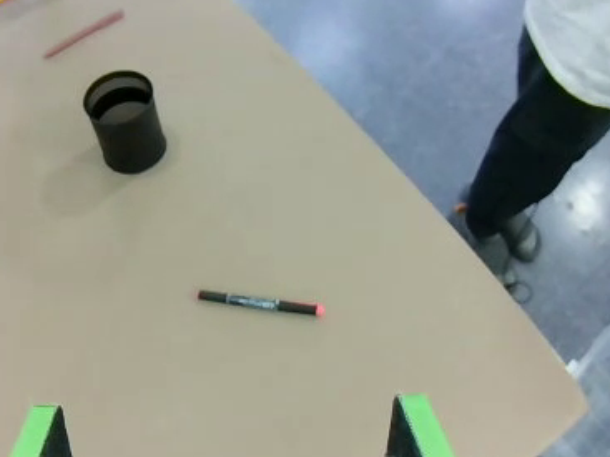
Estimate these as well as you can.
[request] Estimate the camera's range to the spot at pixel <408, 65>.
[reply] ~2096 millimetres
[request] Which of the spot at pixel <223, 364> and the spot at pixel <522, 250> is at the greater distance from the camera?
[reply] the spot at pixel <522, 250>
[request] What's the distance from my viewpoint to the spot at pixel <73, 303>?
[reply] ~625 millimetres
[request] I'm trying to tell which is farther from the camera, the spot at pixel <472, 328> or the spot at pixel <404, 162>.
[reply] the spot at pixel <404, 162>
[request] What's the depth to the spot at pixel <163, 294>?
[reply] ~634 millimetres
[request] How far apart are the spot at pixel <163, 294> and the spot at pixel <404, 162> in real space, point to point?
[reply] ~1355 millimetres
